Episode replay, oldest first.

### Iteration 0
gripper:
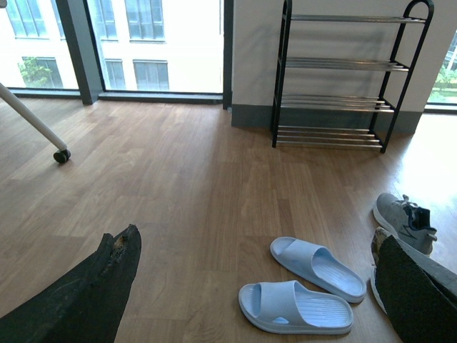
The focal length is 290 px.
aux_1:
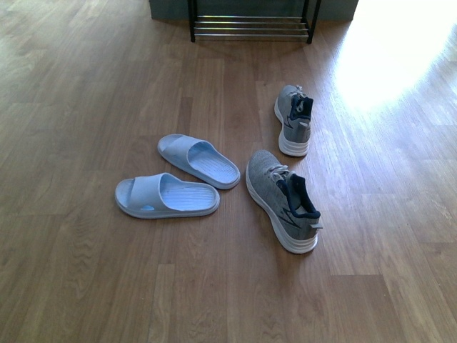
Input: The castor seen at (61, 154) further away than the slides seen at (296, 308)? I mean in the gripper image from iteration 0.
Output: yes

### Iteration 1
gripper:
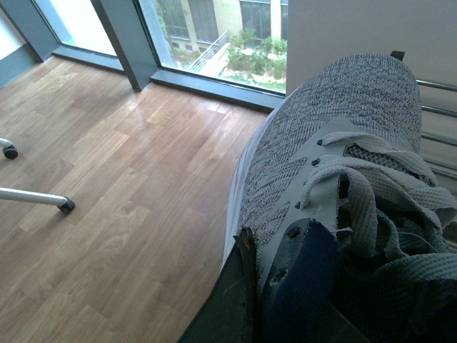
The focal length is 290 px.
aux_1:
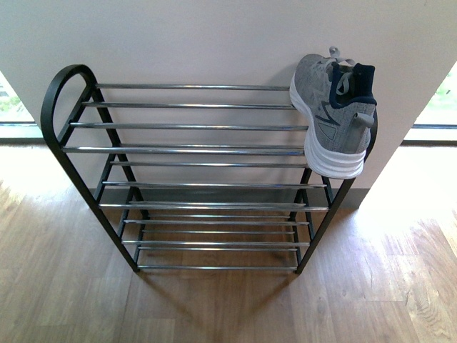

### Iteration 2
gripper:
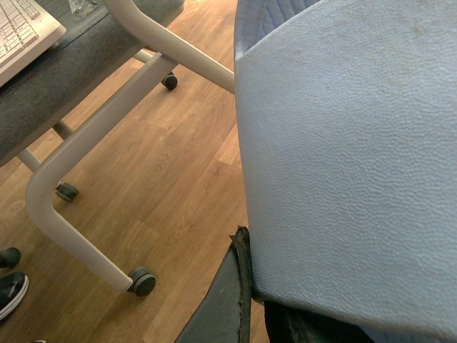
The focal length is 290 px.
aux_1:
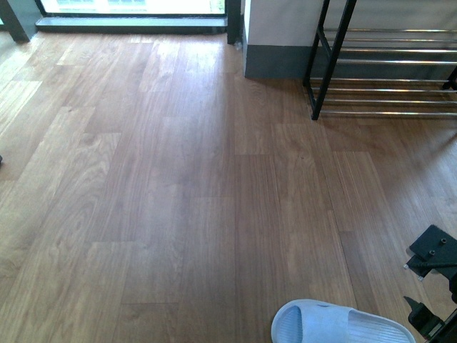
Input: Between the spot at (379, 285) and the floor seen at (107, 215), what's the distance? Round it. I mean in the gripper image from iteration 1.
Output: about 103 centimetres
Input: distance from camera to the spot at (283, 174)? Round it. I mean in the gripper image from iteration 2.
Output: about 7 centimetres
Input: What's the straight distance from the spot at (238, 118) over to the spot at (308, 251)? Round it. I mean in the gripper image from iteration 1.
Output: about 117 centimetres
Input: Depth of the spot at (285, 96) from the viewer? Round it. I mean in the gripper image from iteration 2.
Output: about 7 centimetres
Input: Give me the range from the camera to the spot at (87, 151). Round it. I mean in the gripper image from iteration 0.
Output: about 124 centimetres
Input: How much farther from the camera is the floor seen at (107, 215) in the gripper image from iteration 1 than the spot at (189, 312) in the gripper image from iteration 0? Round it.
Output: 39 centimetres
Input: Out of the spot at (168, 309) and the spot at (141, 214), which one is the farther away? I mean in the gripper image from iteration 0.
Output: the spot at (141, 214)
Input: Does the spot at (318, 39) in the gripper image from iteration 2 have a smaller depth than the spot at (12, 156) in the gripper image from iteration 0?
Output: yes
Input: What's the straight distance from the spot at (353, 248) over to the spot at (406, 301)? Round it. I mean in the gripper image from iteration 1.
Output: about 2 centimetres
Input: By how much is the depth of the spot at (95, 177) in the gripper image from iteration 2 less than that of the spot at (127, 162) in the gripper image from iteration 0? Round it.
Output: 21 centimetres
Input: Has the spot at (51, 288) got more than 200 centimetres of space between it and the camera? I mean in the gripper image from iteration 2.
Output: no
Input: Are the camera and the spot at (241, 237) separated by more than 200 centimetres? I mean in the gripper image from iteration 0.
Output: no
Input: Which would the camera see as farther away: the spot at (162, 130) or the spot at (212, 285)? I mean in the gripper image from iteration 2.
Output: the spot at (162, 130)
